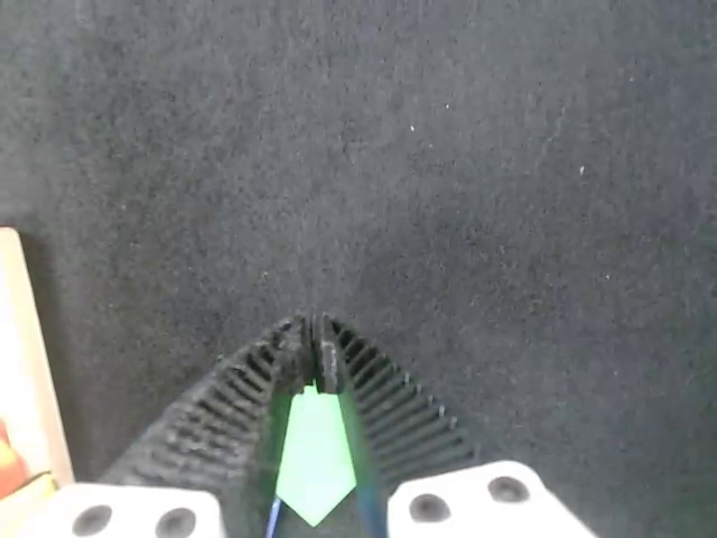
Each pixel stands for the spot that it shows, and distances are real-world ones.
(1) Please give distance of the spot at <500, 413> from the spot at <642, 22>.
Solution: 11.3 cm.
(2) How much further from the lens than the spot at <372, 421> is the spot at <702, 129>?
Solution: 4.6 cm.
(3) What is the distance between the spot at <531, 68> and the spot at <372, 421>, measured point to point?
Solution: 10.3 cm.
